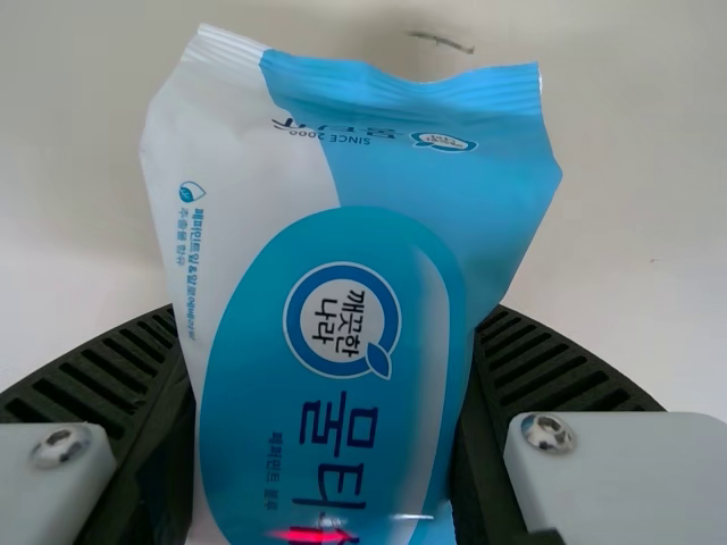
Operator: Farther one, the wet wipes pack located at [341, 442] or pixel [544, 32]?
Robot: pixel [544, 32]
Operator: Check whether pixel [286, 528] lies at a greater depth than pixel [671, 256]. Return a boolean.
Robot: false
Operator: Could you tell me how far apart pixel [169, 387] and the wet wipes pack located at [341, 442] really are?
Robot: 3 cm
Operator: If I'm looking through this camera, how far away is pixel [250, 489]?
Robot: 8 cm
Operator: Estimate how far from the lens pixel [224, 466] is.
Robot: 8 cm
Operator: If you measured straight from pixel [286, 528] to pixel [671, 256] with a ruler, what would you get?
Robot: 16 cm
